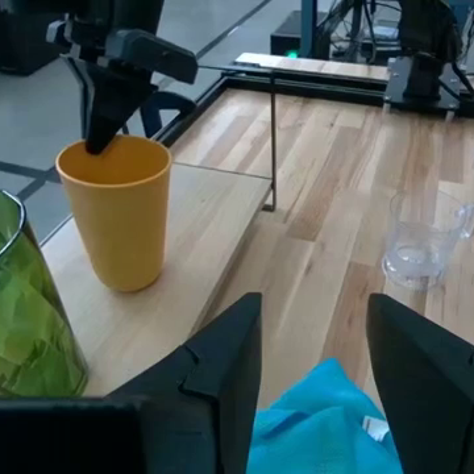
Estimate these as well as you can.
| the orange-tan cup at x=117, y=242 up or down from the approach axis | down |
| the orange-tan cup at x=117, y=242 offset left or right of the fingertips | 14.4 cm left |
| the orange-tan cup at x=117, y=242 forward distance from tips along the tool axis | 22.4 cm |
